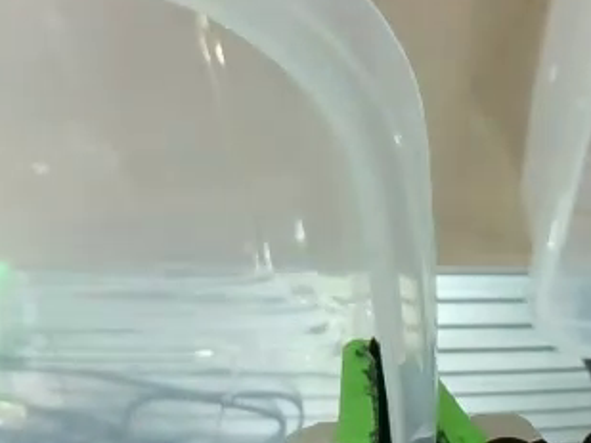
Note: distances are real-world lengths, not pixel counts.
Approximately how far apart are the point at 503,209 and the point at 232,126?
0.157 meters

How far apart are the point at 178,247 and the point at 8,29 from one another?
0.122m

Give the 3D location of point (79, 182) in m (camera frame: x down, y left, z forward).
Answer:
(-0.018, 0.098, 0.304)

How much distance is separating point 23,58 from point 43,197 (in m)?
0.067

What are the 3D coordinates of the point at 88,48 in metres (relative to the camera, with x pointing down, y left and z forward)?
(-0.070, 0.086, 0.271)

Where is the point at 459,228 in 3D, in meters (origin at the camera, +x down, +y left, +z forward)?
(0.004, -0.088, 0.365)

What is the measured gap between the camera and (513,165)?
0.344 meters

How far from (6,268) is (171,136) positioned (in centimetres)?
10.6

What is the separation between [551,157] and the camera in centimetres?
30.4

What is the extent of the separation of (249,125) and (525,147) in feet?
0.473

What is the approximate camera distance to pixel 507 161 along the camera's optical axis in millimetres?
343

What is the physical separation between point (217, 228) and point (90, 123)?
7.2cm

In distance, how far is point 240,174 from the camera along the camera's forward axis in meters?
0.300

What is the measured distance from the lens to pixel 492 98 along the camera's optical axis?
0.323m

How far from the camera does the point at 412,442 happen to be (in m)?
0.122

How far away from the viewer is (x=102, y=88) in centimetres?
28.1

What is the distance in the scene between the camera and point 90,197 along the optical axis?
307mm

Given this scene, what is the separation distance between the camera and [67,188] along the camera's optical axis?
30.6 cm
